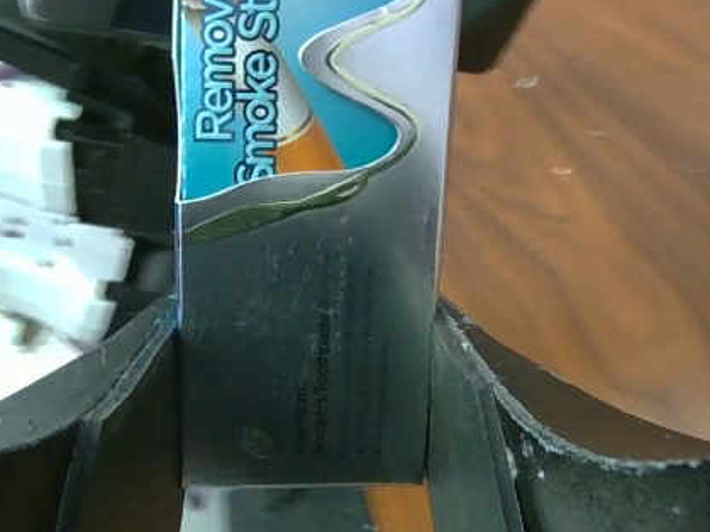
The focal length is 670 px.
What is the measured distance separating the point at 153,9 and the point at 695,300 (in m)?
0.239

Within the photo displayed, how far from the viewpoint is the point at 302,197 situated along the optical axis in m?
0.113

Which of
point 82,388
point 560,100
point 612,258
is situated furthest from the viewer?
point 560,100

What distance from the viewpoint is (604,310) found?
31.4cm

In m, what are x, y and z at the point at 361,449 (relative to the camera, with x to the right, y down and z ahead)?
(0.001, 0.033, 0.124)

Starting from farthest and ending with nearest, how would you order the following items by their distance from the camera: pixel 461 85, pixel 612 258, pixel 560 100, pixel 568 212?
pixel 461 85 → pixel 560 100 → pixel 568 212 → pixel 612 258

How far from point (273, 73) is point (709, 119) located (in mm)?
274

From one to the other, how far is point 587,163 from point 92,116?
0.833ft

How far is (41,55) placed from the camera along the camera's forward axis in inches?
10.86

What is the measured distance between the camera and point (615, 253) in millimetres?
322

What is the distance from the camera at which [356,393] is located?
0.398ft

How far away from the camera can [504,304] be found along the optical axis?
1.198 feet

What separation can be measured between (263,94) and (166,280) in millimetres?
316

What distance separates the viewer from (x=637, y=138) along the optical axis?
34.1 cm

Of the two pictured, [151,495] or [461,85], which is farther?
[461,85]

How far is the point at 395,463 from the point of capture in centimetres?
12.5

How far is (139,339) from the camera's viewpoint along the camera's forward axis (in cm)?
10.9

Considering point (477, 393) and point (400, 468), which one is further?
point (400, 468)

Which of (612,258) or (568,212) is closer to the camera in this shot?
(612,258)

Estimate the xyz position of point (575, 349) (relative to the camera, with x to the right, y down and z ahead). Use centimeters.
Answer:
(10.1, 3.8, 31.8)

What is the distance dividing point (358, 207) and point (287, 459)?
4.8 centimetres

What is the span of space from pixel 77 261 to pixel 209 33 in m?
0.311

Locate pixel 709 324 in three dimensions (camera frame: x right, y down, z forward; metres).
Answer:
(0.140, 0.023, 0.274)
